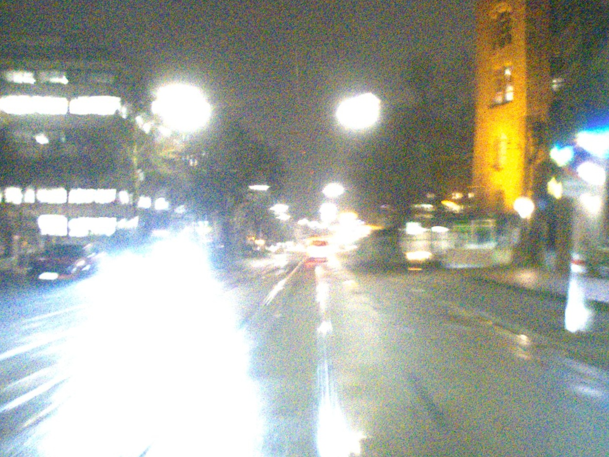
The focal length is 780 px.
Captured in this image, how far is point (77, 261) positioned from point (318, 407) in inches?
848

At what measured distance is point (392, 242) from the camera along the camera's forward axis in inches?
2596

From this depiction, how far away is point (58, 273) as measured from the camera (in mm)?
26967

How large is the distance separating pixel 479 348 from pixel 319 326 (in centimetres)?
356

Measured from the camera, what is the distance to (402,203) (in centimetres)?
6601

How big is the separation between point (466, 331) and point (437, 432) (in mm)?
8290

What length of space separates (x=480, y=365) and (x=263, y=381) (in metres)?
2.98

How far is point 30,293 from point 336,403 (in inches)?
706

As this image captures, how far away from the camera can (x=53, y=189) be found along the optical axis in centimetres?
4593

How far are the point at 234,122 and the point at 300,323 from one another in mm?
54470

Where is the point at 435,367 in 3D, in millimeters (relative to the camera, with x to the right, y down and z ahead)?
(1668, 1690, 9872)

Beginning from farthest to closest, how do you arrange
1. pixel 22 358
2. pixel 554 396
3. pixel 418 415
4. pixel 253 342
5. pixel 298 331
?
pixel 298 331
pixel 253 342
pixel 22 358
pixel 554 396
pixel 418 415

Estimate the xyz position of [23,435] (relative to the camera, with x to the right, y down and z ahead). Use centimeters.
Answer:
(-229, 161, 647)

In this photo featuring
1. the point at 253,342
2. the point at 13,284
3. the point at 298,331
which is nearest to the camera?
the point at 253,342

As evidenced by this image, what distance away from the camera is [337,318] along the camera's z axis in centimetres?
1635

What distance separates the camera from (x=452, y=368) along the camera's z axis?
32.0 feet

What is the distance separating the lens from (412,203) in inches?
2594

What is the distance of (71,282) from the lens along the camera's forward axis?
1070 inches

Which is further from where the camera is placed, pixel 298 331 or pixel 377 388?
pixel 298 331

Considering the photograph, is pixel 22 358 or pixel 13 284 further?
pixel 13 284

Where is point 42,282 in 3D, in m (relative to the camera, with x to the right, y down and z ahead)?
(-8.85, 1.75, 26.85)

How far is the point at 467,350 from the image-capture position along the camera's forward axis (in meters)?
11.4

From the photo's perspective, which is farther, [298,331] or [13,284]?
[13,284]
